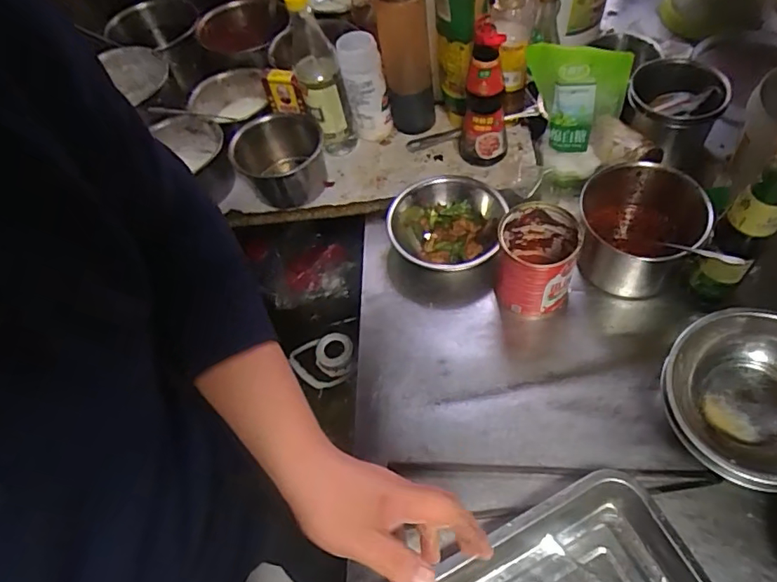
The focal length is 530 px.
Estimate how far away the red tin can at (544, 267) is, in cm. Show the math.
Endpoints: (536, 201), (536, 317)
True span: about 15.2 cm
Apparent span = 317 - 201 = 116 px
Depth = focal length * true span / apparent span = 530 * 15.2 / 116 = 69.4 cm
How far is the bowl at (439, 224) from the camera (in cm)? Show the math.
Endpoints: (386, 213), (507, 213)
True span: about 17.4 cm
Apparent span = 507 - 386 = 121 px
Depth = focal length * true span / apparent span = 530 * 17.4 / 121 = 76.2 cm
